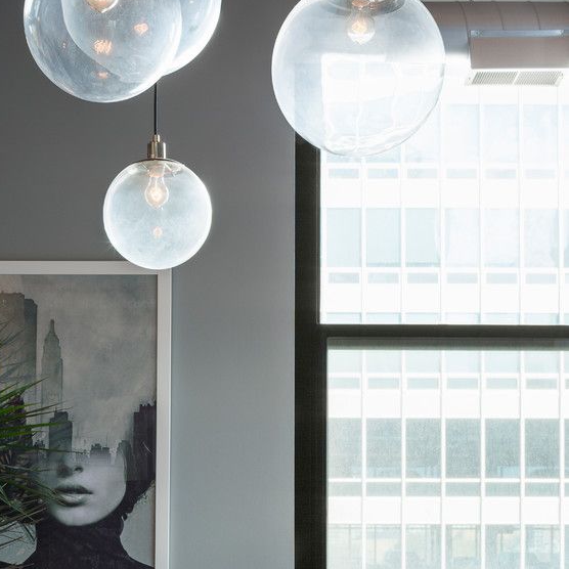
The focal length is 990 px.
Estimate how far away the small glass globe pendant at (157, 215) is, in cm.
220.1
